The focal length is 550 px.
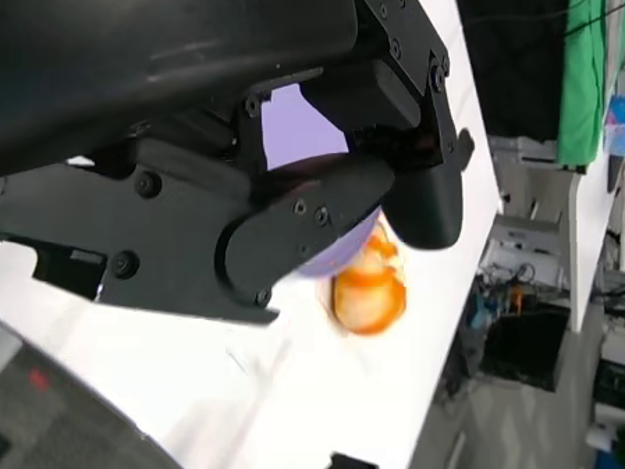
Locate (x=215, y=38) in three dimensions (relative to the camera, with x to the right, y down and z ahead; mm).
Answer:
(-12, -24, 67)

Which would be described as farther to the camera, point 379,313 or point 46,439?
point 46,439

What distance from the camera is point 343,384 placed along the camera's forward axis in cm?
54.4

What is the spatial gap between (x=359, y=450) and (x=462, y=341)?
3.604ft

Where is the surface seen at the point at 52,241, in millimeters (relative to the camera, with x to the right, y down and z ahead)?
(-34, 1, 75)

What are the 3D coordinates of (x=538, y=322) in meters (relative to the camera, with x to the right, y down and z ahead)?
(1.100, 0.430, 2.629)

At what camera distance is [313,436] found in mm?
512

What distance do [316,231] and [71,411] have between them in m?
1.167

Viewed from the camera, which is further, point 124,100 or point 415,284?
point 415,284

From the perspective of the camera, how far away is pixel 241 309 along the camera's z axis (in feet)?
0.335

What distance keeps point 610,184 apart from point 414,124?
5.203 ft

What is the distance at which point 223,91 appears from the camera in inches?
2.82

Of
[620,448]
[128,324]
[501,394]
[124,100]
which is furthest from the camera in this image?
[620,448]

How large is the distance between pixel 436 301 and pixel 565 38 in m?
0.511

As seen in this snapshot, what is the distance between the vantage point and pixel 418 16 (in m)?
0.131

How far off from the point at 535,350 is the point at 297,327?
7.906 ft

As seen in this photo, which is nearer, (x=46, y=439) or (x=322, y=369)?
(x=322, y=369)

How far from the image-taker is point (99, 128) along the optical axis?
62 millimetres

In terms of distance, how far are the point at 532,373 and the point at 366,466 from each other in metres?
2.522

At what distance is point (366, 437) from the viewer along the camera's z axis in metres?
0.605

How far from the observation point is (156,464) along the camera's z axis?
131.2 cm

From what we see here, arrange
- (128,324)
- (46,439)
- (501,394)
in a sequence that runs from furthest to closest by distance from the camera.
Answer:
(501,394)
(46,439)
(128,324)

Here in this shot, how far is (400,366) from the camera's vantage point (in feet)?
2.139
